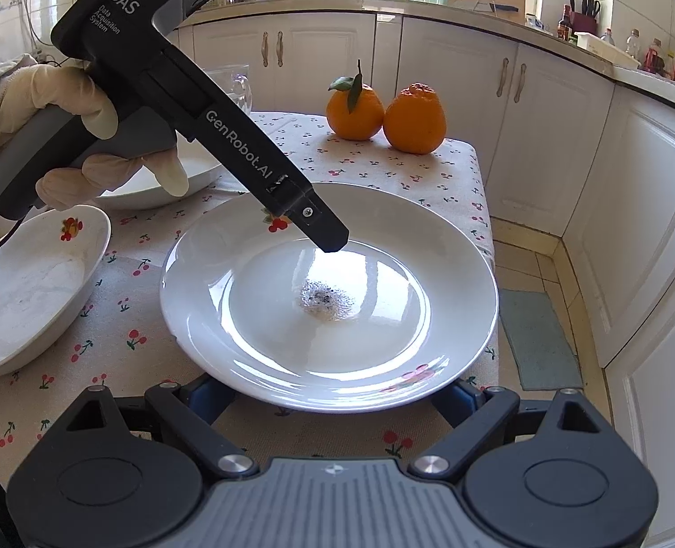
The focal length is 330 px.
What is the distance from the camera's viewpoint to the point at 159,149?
0.142 meters

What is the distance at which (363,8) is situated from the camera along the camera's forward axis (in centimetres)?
80.5

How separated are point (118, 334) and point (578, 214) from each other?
1.328 meters

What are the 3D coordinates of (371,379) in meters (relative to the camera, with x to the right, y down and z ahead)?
(0.015, 0.045, 0.137)

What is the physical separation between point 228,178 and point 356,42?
36.33 inches

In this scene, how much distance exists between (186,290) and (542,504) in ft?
0.504

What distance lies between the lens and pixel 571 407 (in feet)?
0.229

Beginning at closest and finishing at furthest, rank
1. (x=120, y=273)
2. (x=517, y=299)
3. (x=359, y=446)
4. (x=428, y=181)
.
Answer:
(x=359, y=446) < (x=120, y=273) < (x=428, y=181) < (x=517, y=299)

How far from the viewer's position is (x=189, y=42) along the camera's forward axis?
1025 mm

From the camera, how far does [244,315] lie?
0.157m

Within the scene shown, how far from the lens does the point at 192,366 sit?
0.155 metres

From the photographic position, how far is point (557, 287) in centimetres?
103.5

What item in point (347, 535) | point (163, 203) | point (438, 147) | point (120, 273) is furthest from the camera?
point (438, 147)

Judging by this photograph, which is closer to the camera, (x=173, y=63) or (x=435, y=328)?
(x=173, y=63)

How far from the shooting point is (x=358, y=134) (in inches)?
15.84

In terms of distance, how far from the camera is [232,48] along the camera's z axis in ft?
3.349

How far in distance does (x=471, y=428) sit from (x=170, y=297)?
0.124 meters

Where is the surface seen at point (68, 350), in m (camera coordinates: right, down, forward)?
(-0.165, 0.045, 0.150)

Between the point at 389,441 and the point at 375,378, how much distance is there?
3.0 cm

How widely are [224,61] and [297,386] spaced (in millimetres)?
1356

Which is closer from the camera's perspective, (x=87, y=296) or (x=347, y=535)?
(x=347, y=535)

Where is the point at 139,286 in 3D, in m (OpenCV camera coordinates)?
(-0.134, 0.007, 0.196)

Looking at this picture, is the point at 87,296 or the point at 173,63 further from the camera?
the point at 87,296
